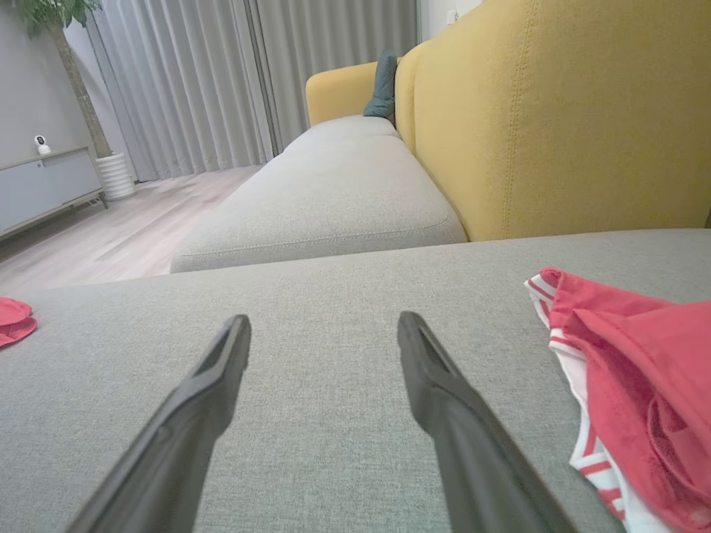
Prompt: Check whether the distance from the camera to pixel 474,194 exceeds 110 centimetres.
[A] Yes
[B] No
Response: [B] No

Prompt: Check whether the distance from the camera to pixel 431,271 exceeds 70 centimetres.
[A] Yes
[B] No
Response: [B] No

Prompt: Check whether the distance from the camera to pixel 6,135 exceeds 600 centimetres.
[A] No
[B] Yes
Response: [A] No

